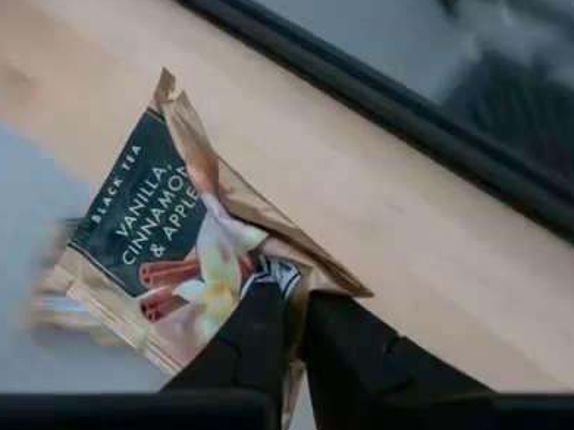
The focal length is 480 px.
[INFO] the grey-brown tea sachet near (x=169, y=234) depth: 112 mm
[INFO] farther from camera (the point at (x=345, y=398) vs the point at (x=542, y=305)): the point at (x=542, y=305)
[INFO] greater camera distance (the point at (x=122, y=323), the point at (x=31, y=232)): the point at (x=31, y=232)
[INFO] distance between the point at (x=493, y=310) and the grey-brown tea sachet near (x=169, y=234): 186 mm
[INFO] the point at (x=3, y=245) depth value: 268 mm
[INFO] the point at (x=122, y=323)–the point at (x=345, y=398) distance: 63 mm
